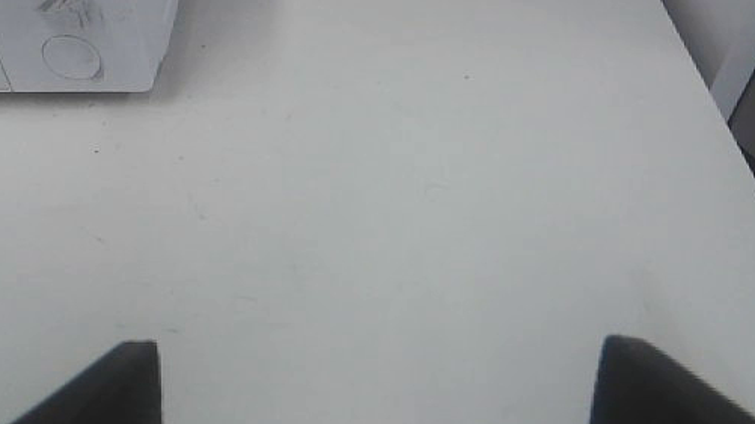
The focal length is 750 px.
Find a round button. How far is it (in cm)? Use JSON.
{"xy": [71, 56], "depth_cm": 48.9}
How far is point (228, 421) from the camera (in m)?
0.373
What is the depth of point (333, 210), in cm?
46.8
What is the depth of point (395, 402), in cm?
38.1
